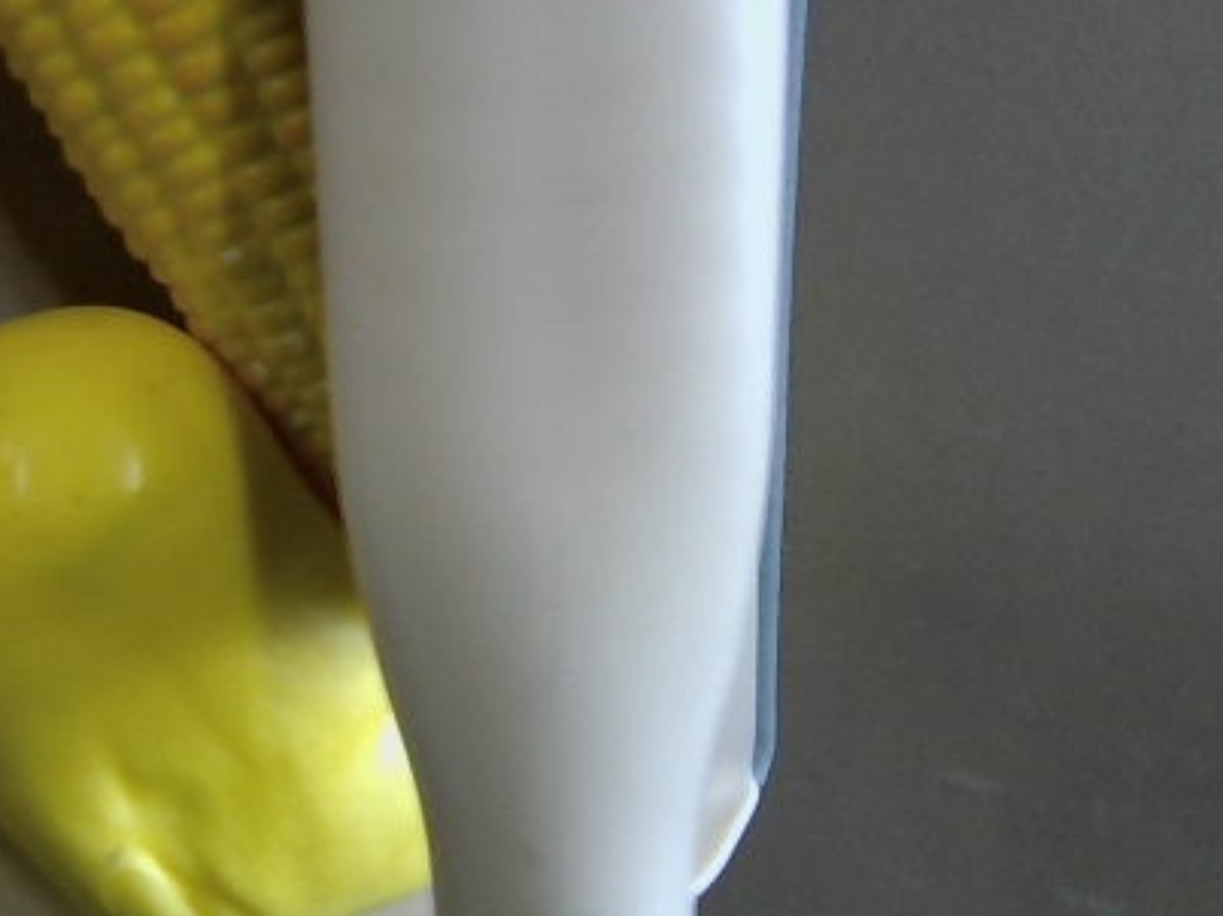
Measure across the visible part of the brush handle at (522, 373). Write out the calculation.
True size ≈ 3.5 cm
Endpoints: (335, 373), (778, 373)
Size in pixels = 778 - 335 = 443 px
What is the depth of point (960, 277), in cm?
21.2
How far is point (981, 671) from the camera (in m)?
0.23
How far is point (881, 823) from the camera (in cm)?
24.1
